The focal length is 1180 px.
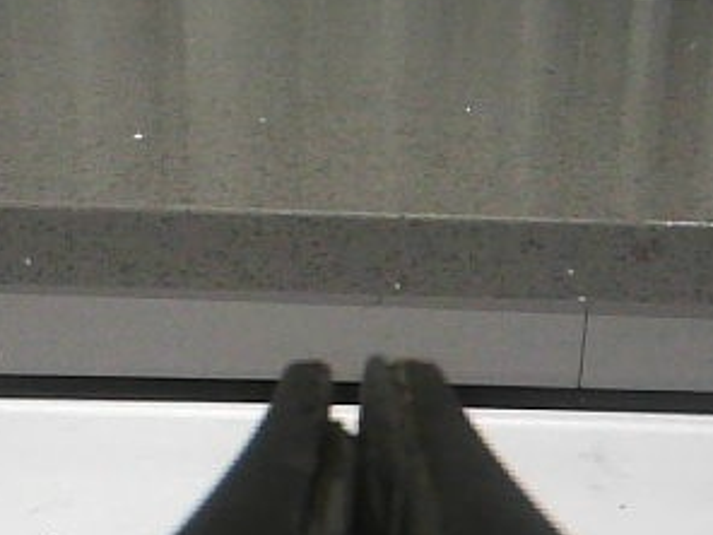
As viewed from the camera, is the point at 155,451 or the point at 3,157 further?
the point at 3,157

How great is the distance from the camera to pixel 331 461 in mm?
92

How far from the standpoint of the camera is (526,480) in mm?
501

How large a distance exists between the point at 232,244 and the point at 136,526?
127 mm

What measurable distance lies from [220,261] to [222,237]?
1.2cm

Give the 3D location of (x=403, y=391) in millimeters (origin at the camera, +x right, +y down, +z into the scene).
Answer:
(4, 11, 106)

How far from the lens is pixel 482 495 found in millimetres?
88

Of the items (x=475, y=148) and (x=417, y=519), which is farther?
(x=475, y=148)

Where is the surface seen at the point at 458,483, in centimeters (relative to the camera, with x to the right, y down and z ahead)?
(0.8, 1.6, 9.0)

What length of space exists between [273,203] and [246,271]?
0.032 metres

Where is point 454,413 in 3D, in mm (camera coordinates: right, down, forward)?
(8, 12, 101)

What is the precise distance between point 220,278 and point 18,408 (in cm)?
10.9

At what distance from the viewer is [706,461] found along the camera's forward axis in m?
0.520

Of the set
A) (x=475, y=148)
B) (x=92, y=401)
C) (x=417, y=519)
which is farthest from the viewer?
(x=475, y=148)

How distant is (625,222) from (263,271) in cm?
16.1

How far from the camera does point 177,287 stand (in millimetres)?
534

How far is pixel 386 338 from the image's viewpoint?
0.548m

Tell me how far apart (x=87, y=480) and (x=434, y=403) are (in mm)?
412

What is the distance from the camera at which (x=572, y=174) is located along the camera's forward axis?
575 mm

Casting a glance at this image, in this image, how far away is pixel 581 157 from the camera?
0.605 m

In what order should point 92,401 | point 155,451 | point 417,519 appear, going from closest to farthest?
1. point 417,519
2. point 155,451
3. point 92,401

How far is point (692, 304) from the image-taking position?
0.536m

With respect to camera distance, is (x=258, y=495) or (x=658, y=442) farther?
(x=658, y=442)
